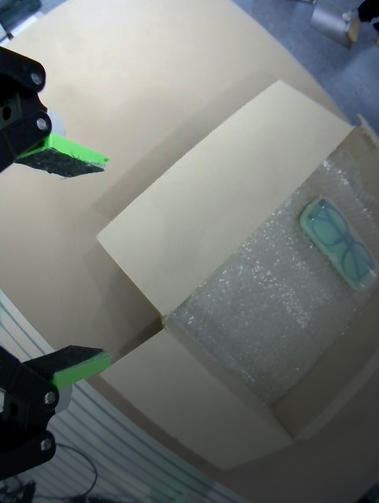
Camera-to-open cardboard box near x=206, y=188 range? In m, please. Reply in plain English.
Close to 0.354 m.
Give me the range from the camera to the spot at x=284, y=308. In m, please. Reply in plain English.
Its depth is about 0.436 m.
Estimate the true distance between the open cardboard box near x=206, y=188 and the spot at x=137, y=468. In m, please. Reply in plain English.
About 0.614 m, straight-line.
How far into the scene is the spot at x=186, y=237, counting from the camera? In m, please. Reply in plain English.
I'd estimate 0.340 m.
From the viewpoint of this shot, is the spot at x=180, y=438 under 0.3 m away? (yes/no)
no
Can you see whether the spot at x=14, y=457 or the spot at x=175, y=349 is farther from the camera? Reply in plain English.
The spot at x=175, y=349 is farther.
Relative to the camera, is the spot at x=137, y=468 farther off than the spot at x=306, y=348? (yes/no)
yes
